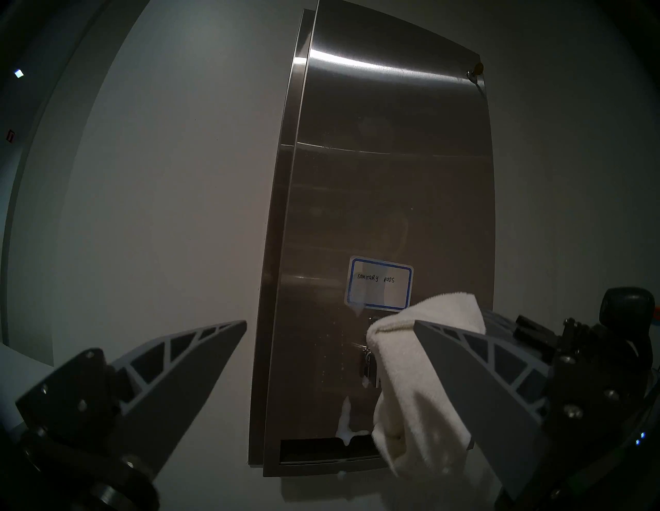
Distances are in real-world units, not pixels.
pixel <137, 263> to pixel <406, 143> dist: 40.8 cm
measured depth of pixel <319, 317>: 28.0 cm
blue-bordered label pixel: <379, 282>
